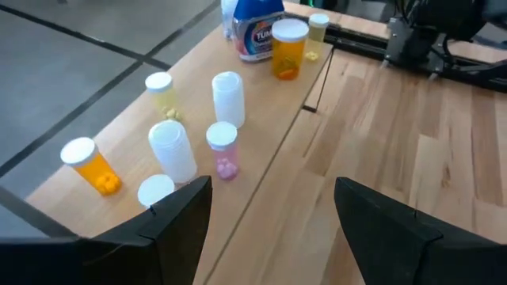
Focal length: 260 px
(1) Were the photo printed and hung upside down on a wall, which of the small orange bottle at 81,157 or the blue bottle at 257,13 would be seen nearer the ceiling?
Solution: The small orange bottle.
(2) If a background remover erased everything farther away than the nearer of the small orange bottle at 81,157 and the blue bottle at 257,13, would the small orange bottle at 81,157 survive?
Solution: Yes.
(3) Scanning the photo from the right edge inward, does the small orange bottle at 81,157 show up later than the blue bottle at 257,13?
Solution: Yes.
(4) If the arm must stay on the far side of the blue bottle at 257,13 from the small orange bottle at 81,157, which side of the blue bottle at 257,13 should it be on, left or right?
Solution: Right.
